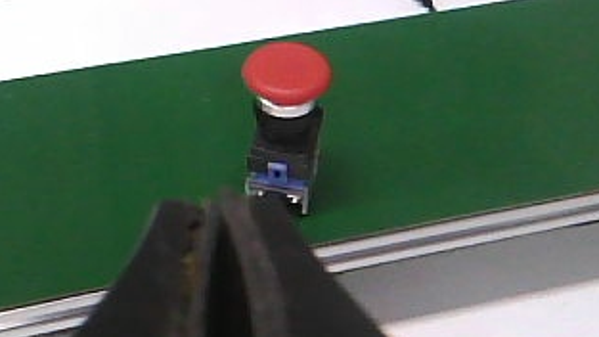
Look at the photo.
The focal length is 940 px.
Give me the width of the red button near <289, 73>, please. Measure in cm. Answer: About 3.9 cm, judging by the image.
